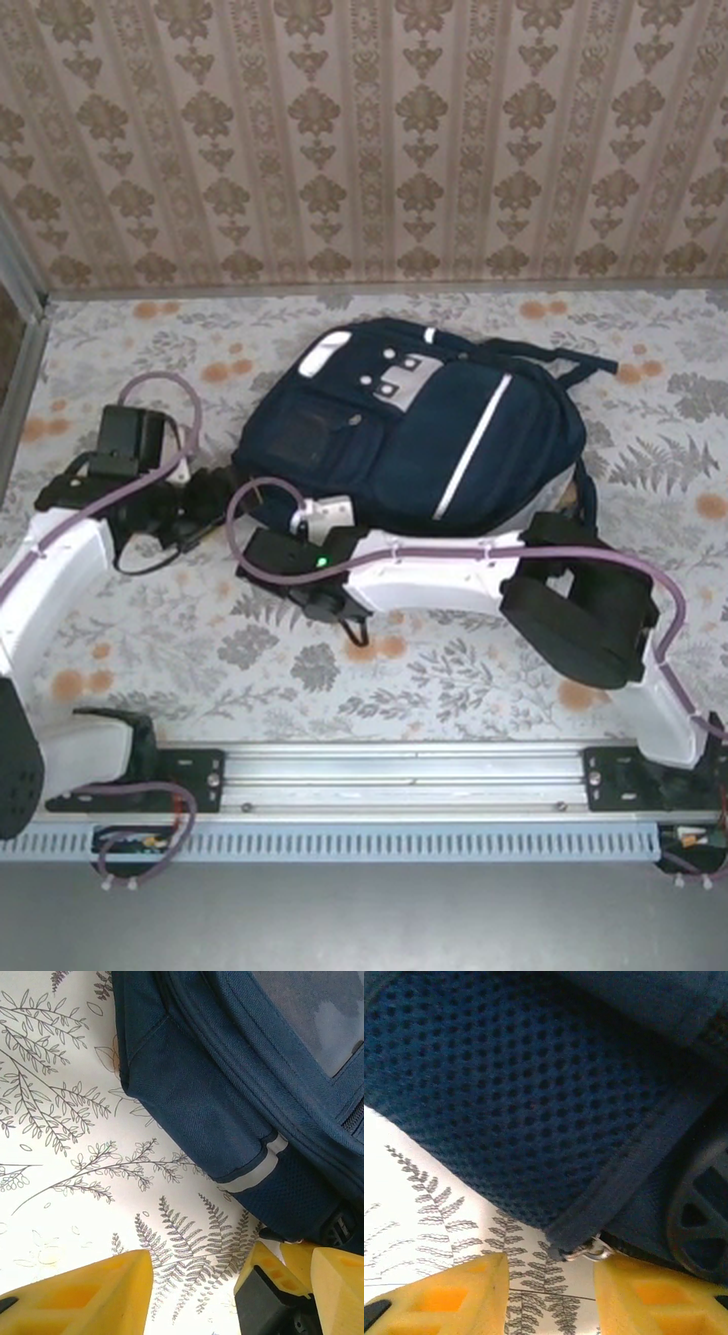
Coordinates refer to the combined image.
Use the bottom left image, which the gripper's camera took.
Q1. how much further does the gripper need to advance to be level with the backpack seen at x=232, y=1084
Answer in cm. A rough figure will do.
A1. 9 centimeters.

